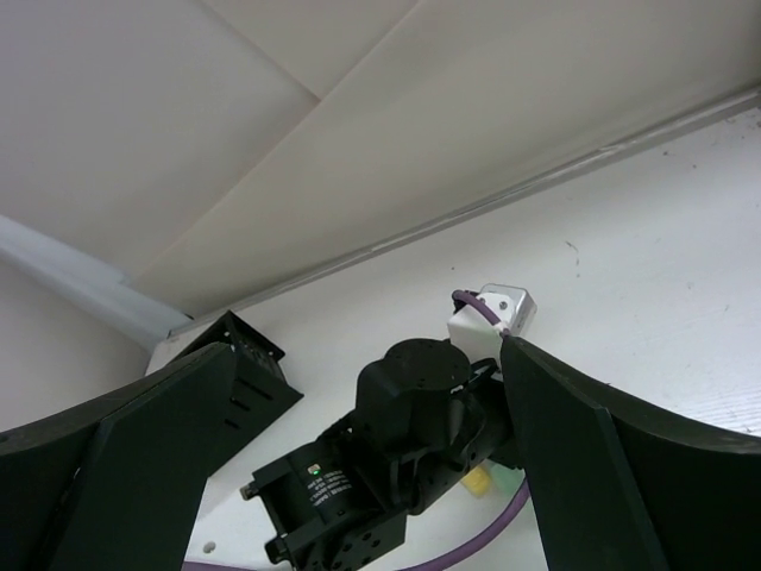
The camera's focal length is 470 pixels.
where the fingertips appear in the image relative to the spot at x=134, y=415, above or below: above
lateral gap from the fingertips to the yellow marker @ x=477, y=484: 10.1 centimetres right
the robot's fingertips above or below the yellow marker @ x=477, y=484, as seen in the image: above
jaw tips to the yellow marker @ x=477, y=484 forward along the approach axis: 7.0 centimetres
